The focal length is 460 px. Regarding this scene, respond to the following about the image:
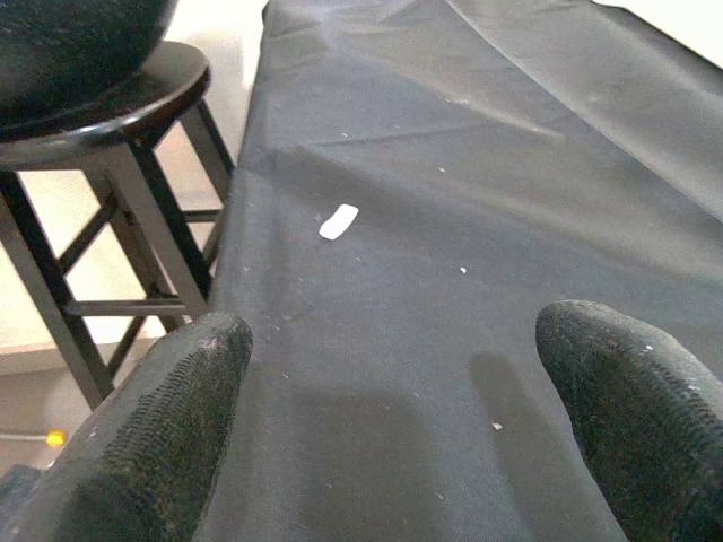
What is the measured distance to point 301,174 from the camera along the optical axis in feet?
0.785

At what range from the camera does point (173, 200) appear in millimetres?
478

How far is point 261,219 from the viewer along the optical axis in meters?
0.214

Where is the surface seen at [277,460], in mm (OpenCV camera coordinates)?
(-25, 54, 132)

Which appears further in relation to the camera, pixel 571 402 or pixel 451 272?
pixel 451 272

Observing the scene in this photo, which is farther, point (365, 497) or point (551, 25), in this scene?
point (551, 25)

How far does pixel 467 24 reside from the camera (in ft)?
1.361

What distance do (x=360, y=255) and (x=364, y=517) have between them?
103mm

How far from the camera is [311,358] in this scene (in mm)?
158

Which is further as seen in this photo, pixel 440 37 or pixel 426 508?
pixel 440 37

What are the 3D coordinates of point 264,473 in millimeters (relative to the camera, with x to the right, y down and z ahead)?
(-28, 57, 129)

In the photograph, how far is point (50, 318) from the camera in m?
0.561

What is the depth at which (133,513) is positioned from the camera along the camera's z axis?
0.059 m

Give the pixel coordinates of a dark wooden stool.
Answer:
(102,168)

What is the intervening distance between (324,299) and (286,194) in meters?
0.074

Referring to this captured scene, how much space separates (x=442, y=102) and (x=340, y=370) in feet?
0.681

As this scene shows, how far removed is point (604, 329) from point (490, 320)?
0.082m

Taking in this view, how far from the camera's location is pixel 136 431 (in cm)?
6.3
